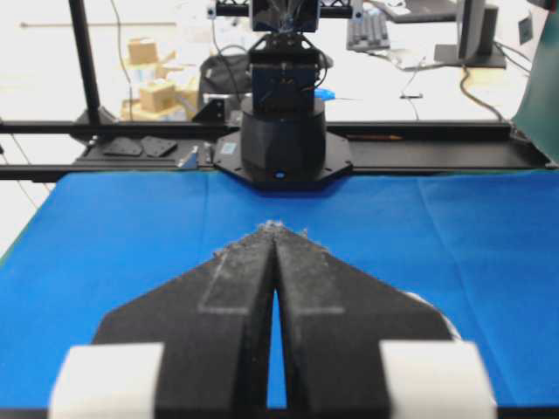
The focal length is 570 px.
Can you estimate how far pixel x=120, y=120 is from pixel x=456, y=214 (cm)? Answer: Approximately 58.7 cm
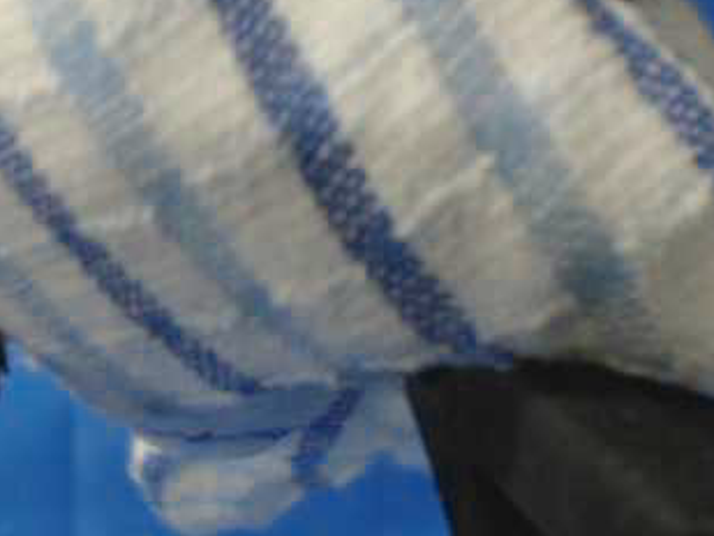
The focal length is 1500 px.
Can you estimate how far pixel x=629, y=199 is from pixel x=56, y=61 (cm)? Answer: Approximately 3.5 cm
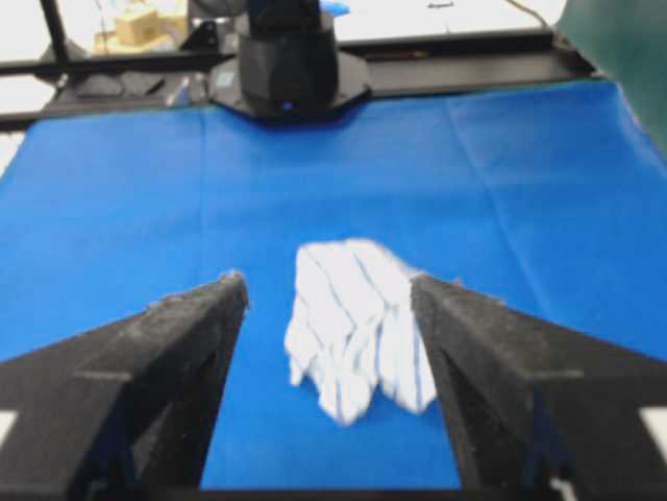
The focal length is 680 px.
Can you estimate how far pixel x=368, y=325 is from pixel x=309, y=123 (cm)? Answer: Approximately 38.9 cm
